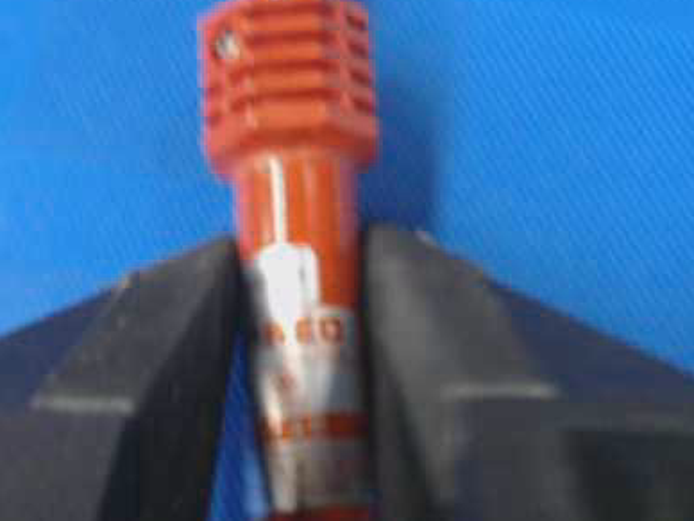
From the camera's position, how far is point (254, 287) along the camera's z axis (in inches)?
5.94

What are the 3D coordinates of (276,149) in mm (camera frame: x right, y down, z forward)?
(-9, -15, 152)

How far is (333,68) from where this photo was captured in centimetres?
15.1

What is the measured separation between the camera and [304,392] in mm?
148

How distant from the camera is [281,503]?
14.7 cm

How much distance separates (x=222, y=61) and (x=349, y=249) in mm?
30

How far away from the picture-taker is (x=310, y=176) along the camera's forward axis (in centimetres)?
15.2

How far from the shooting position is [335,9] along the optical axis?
0.501 feet

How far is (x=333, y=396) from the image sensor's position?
0.487 ft

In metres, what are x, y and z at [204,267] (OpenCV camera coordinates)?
(-0.016, 0.001, 0.134)

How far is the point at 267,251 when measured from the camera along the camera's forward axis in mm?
151

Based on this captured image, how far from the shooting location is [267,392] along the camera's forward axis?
0.15 meters

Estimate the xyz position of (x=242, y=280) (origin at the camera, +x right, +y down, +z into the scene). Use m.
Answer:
(-0.014, 0.003, 0.153)
